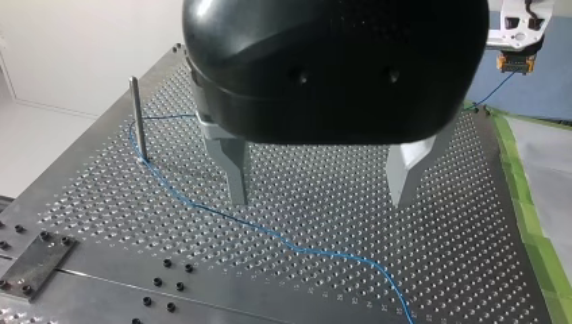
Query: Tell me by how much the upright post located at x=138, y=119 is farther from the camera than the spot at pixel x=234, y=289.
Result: The gap is 11.5 cm.
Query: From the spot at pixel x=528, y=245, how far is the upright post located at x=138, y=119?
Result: About 66.6 cm apart.
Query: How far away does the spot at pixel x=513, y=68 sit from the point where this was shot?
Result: About 80.5 cm from the camera.
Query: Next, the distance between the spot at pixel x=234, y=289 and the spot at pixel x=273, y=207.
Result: Close to 16.6 cm.
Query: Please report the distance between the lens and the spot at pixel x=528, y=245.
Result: It's roughly 67.8 cm from the lens.
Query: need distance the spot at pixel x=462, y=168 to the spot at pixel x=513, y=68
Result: Straight line: 21.7 cm.
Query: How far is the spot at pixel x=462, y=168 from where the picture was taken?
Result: 82.2 cm, roughly.
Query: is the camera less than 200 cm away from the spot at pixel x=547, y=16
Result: Yep.
